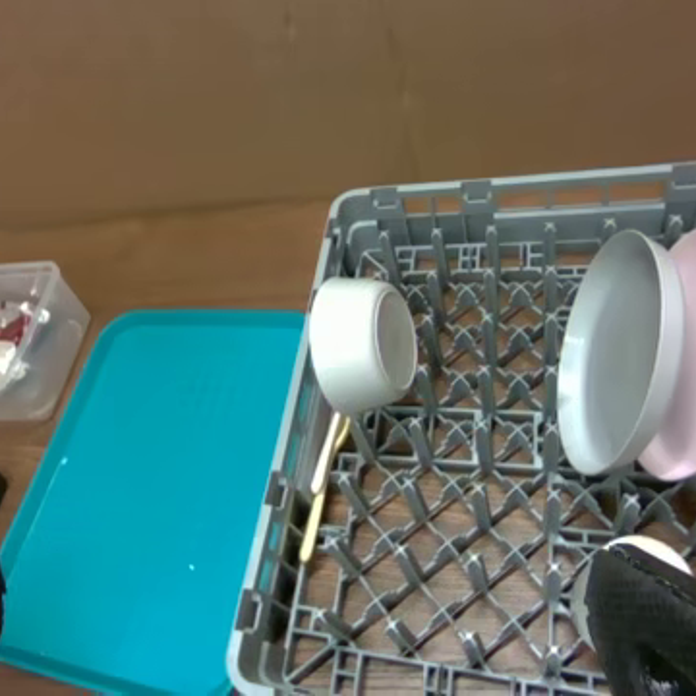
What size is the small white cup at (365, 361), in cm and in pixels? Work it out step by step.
Real size ≈ 10.3 cm
Edge pixels: (352, 279), (373, 407)
Apparent size = √((373 - 352)² + (407 - 279)²) = 130 px
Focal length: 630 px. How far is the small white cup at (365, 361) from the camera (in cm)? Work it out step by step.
Depth = focal length · real size / apparent size = 630 · 10.3 / 130 = 49.9 cm
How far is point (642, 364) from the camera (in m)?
0.446
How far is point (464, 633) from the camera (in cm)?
48.0
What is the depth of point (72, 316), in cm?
79.8
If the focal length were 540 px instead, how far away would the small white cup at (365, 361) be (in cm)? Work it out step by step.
Depth = focal length · real size / apparent size = 540 · 10.3 / 130 = 42.8 cm
